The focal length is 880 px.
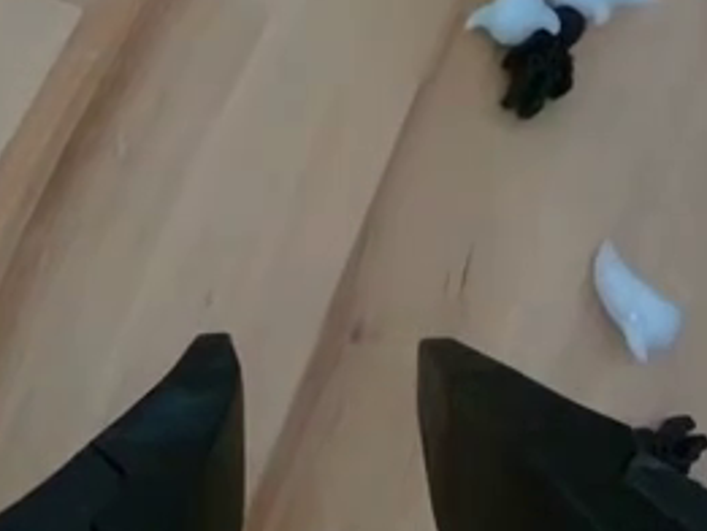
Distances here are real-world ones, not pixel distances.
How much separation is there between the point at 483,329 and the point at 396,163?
0.051m

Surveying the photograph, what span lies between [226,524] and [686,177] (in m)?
0.220

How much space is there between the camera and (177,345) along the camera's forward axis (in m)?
0.217

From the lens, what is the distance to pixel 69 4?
22.9 centimetres

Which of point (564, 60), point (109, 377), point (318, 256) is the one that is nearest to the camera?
point (109, 377)

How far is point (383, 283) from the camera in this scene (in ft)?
0.775

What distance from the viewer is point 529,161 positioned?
25.7 centimetres

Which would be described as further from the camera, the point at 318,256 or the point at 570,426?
the point at 318,256

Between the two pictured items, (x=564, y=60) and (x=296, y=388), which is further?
(x=564, y=60)

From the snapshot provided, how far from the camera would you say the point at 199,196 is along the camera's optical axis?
0.227 metres

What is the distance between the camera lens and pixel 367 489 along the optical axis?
0.731 feet

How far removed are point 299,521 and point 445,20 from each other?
0.484 ft

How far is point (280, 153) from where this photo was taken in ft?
0.776

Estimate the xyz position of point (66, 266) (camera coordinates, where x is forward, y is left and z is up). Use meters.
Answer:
(0.214, 0.072, 0.000)

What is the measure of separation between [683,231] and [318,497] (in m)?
0.133

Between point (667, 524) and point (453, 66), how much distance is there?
0.677 ft

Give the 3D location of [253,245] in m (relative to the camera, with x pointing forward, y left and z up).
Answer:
(0.229, 0.027, 0.005)

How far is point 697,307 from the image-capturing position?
0.261 metres

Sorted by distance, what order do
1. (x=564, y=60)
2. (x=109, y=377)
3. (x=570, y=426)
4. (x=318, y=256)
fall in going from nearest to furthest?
(x=570, y=426) < (x=109, y=377) < (x=318, y=256) < (x=564, y=60)

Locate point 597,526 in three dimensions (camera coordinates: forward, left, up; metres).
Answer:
(0.066, -0.017, -0.019)

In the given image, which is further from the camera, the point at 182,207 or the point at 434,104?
the point at 434,104

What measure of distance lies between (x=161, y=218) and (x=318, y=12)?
77 millimetres

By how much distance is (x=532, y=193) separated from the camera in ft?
0.835
